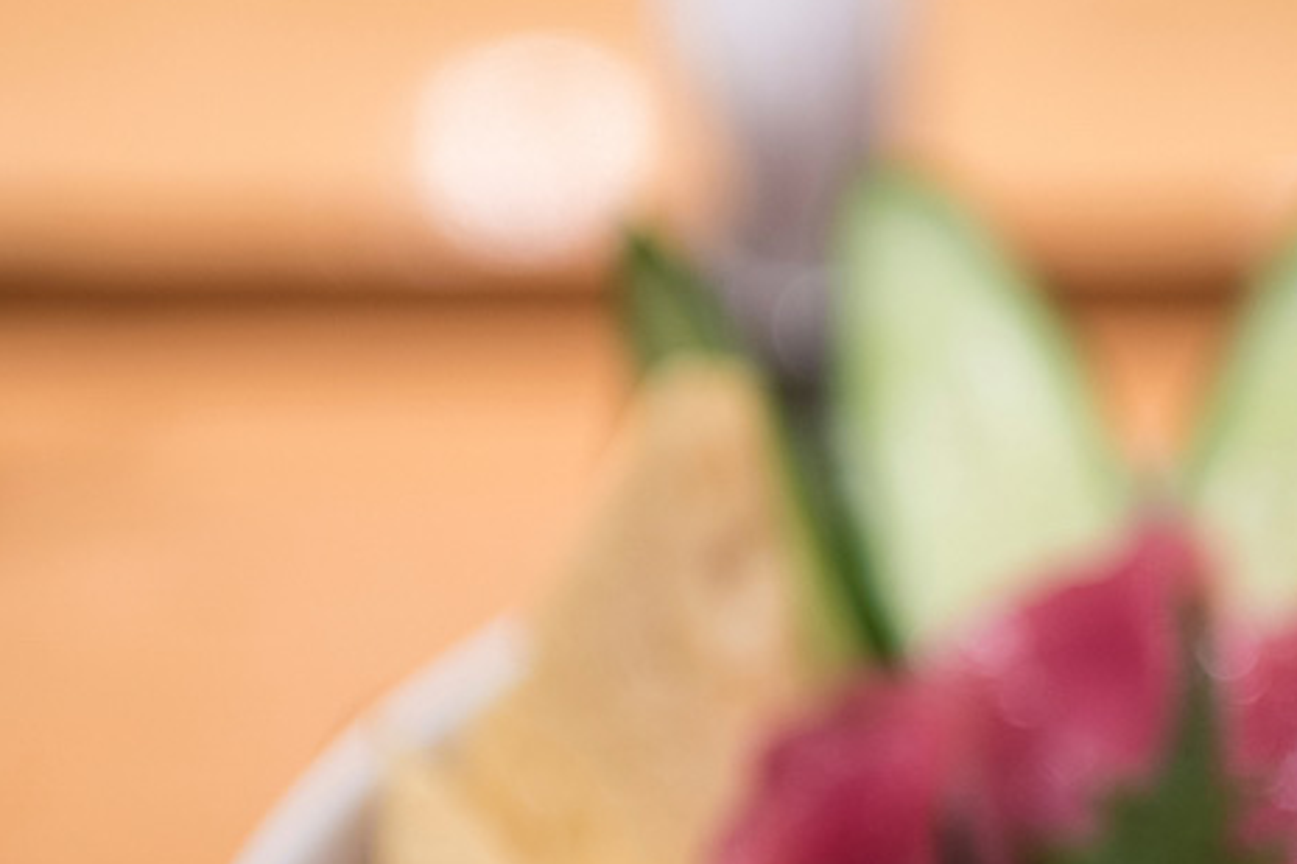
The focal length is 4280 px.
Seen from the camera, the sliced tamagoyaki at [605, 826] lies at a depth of 34 cm.
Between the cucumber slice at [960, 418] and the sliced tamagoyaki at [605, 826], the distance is 7 cm.
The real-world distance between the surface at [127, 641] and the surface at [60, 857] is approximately 5 cm.
